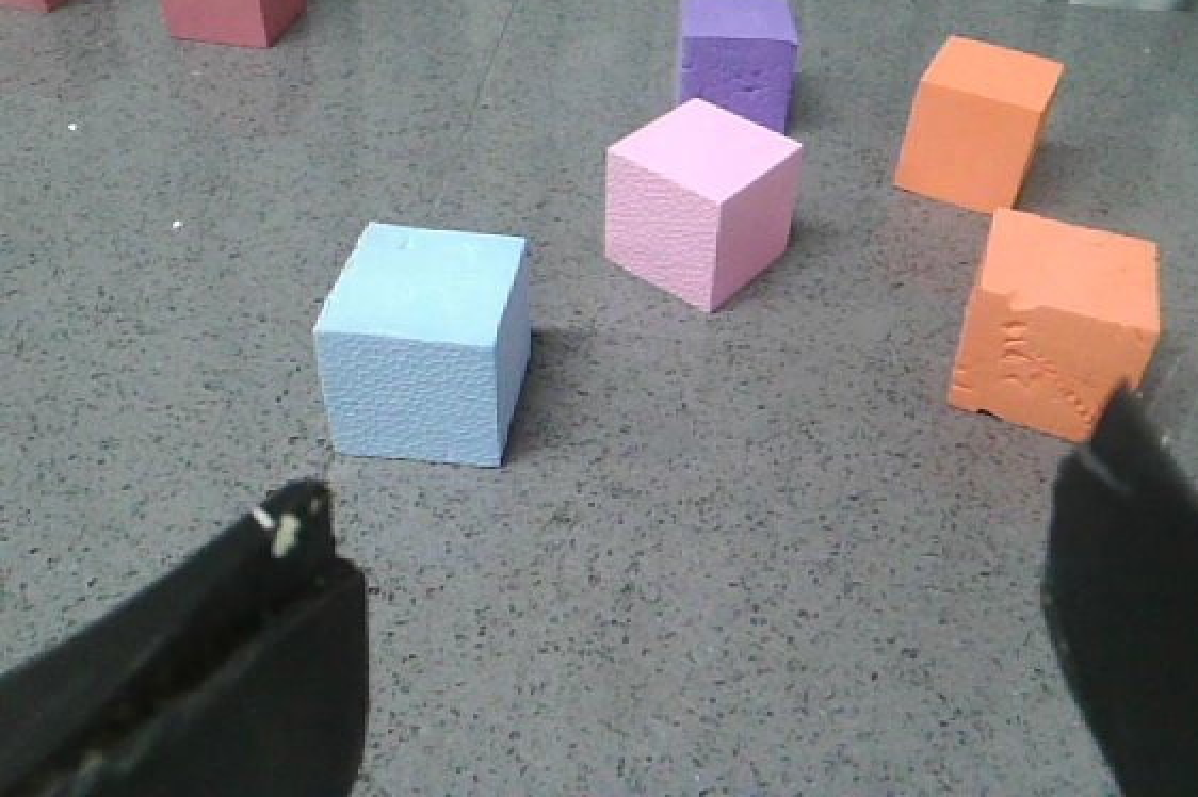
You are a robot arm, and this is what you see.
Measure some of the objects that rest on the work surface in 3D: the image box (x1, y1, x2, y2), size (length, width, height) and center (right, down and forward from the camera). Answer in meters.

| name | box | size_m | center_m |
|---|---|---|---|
| light blue cube | [313, 222, 531, 467] | [0.062, 0.058, 0.059] | [-0.058, -0.018, 0.387] |

